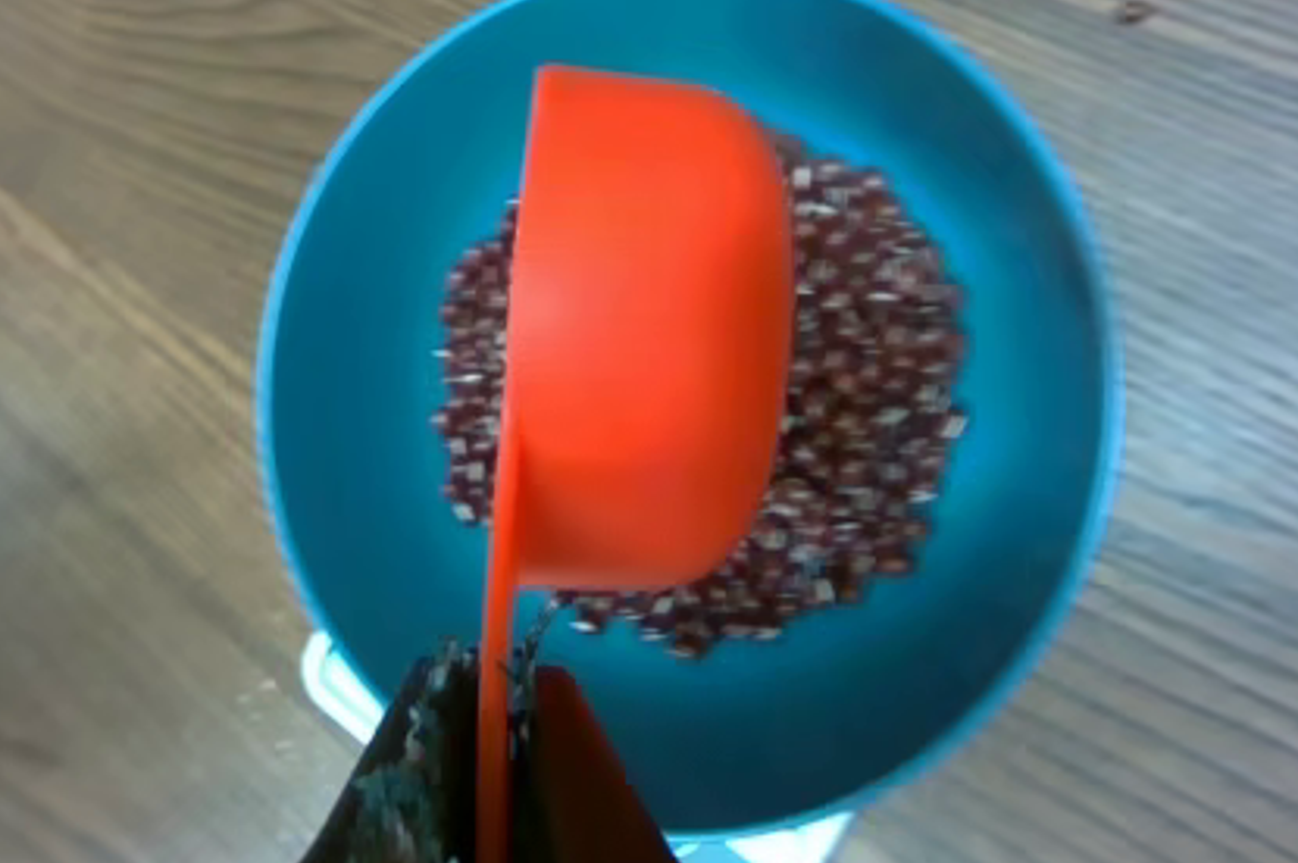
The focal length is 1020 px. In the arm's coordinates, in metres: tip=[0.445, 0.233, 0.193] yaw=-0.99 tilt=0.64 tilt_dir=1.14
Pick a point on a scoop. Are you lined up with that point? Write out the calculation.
Scoop: pixel (645, 320)
Spot straight below the gripper: (758, 561)
Gap right in the image ≈ 0.012 m (measured parallel to the ground, though from here the point appears left of the landing spot)
Gap up in the image ≈ 0.036 m
Image right, in the arm's axes = (cos(yaw), sin(yaw)) = (cos(-0.99), sin(-0.99)) = (0.549, -0.836)
Image up, in the arm's axes = (-sin(yaw), cos(yaw)) = (0.836, 0.549)
Move = gap right · image right + gap up · image up = 0.012 · (0.549, -0.836) + 0.036 · (0.836, 0.549) = (0.037, 0.010) m
Target = tip + move = (0.445, 0.233) + (0.037, 0.010) = (0.482, 0.243) m
Length of the move = √(0.037² + 0.010²) = 0.038 m
Lined up (within 0.02 m)? 0.038 ≥ 0.02, so no
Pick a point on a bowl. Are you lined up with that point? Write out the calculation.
Bowl: pixel (764, 736)
Spot straight below the gripper: (758, 561)
Gap right in the image ≈ 0.003 m
Gap up in the image ≈ -0.033 m
Image right, in the arm's axes = (cos(yaw), sin(yaw)) = (cos(-0.99), sin(-0.99)) = (0.549, -0.836)
Image up, in the arm's axes = (-sin(yaw), cos(yaw)) = (0.836, 0.549)
Move = gap right · image right + gap up · image up = 0.003 · (0.549, -0.836) + (-0.033) · (0.836, 0.549) = (-0.026, -0.021) m
Target = tip + move = (0.445, 0.233) + (-0.026, -0.021) = (0.419, 0.212) m
Length of the move = √((-0.026)² + (-0.021)²) = 0.033 m
Lined up (within 0.02 m)? 0.033 ≥ 0.02, so no
